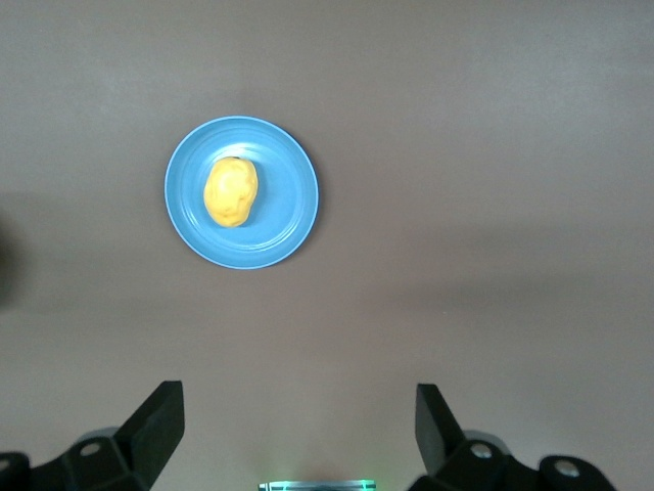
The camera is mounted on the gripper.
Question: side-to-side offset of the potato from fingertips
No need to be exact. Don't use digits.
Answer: Eleven centimetres to the left

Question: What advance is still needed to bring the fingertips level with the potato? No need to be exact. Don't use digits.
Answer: Thirty-four centimetres

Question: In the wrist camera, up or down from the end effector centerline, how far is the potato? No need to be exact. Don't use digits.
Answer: Nine centimetres up

